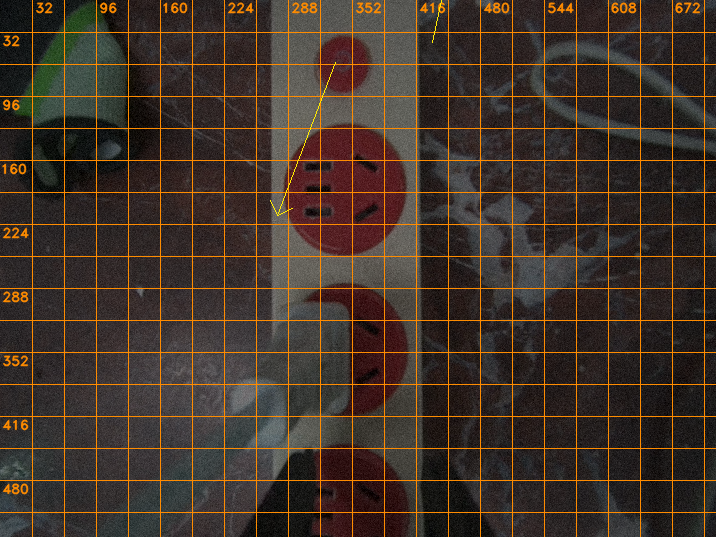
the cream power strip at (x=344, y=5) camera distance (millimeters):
110
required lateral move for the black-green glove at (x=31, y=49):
left
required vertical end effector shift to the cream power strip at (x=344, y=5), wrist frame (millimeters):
up: 104
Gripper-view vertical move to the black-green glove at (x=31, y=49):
up
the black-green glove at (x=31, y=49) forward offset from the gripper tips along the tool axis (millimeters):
94
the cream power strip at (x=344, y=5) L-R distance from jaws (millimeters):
left: 7
